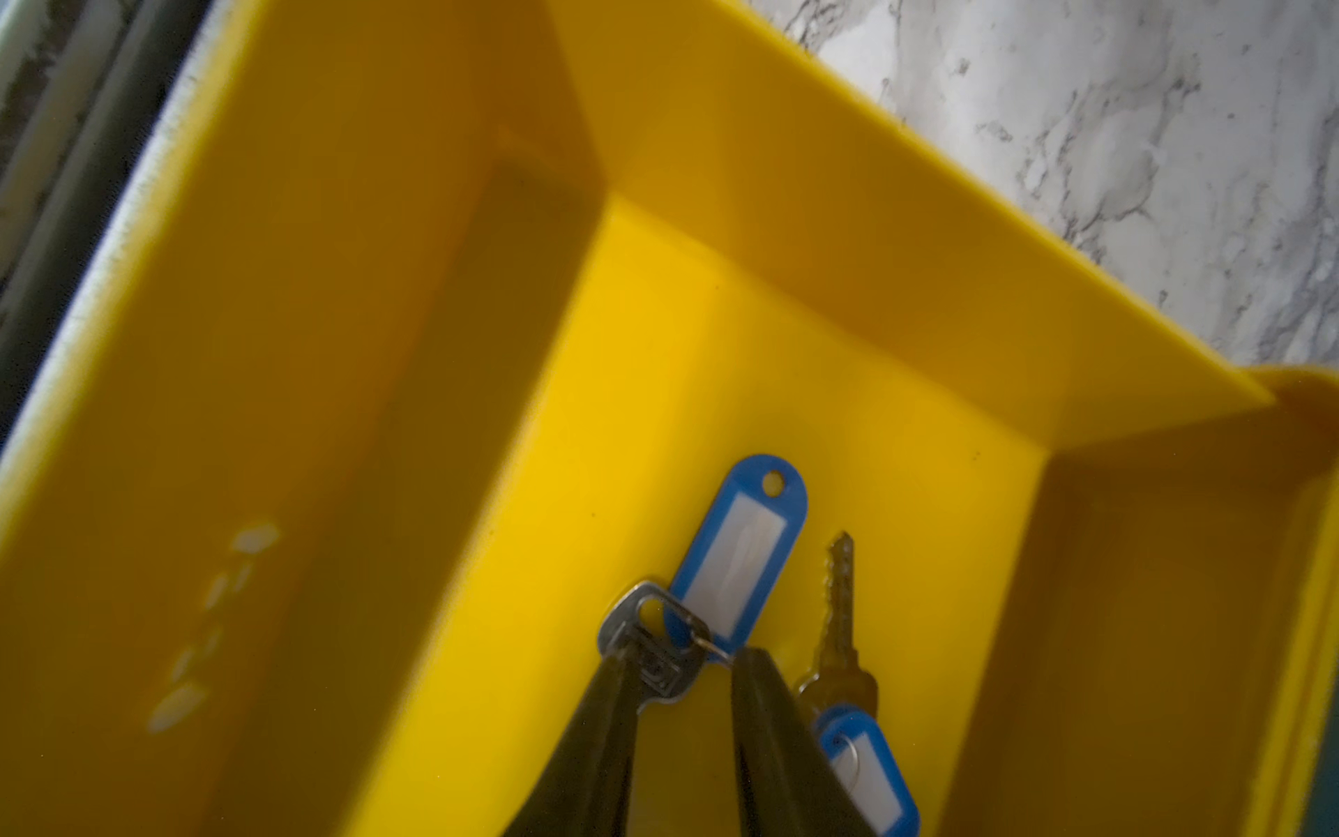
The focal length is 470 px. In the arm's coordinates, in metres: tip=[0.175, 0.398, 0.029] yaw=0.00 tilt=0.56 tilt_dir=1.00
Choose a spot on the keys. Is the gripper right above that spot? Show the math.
Keys: at (668, 673)
Where the gripper would land: (659, 655)
Offset right in the image ≈ 0.002 m
Offset up in the image ≈ -0.005 m
Image right, in the arm's axes = (cos(yaw), sin(yaw)) = (cos(0.00), sin(0.00)) = (1.000, 0.000)
Image up, in the arm's axes = (-sin(yaw), cos(yaw)) = (0.000, 1.000)
Move = offset right · image right + offset up · image up = 0.002 · (1.000, 0.000) + (-0.005) · (0.000, 1.000) = (0.002, -0.005) m
Target = tip + move = (0.175, 0.398) + (0.002, -0.005) = (0.177, 0.393) m
Distance to move = √(0.002² + (-0.005)²) = 0.005 m
Lined up (within 0.02 m)? 0.005 < 0.02, so yes
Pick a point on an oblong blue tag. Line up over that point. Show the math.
Oblong blue tag: at (738, 559)
Where the gripper would land: (659, 655)
Offset right in the image ≈ 0.019 m
Offset up in the image ≈ 0.018 m
Image right, in the arm's axes = (cos(yaw), sin(yaw)) = (cos(0.00), sin(0.00)) = (1.000, 0.000)
Image up, in the arm's axes = (-sin(yaw), cos(yaw)) = (0.000, 1.000)
Move = offset right · image right + offset up · image up = 0.019 · (1.000, 0.000) + 0.018 · (0.000, 1.000) = (0.019, 0.018) m
Target = tip + move = (0.175, 0.398) + (0.019, 0.018) = (0.194, 0.416) m
Distance to move = √(0.019² + 0.018²) = 0.026 m
Lined up to begin with (within 0.02 m)? 0.026 ≥ 0.02, so no
